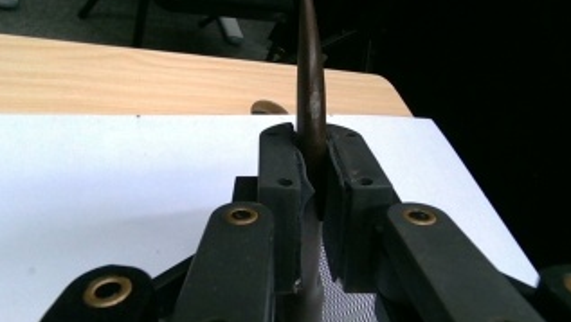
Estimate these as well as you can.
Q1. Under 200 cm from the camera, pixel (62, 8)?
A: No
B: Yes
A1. B: Yes

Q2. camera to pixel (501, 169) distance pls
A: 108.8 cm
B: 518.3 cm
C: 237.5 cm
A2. A: 108.8 cm

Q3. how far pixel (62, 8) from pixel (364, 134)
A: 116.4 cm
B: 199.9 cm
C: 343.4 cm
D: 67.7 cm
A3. A: 116.4 cm

